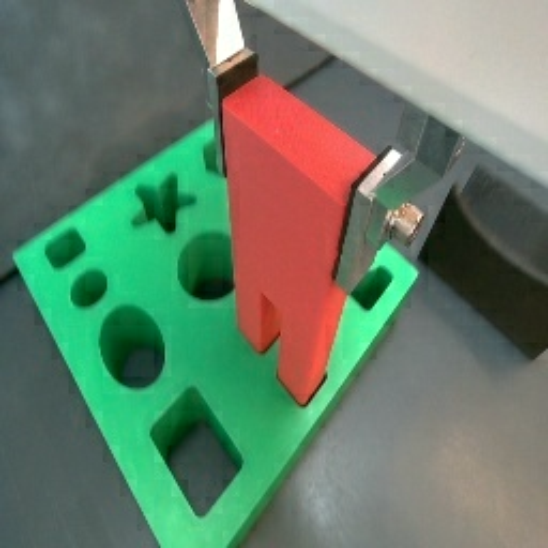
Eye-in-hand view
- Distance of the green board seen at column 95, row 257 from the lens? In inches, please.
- about 10.3 inches
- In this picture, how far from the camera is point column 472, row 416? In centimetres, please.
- about 26.4 centimetres
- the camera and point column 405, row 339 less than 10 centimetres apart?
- no
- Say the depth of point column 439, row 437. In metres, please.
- about 0.256 metres
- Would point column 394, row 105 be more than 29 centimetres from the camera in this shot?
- yes
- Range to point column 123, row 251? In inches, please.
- about 10.4 inches
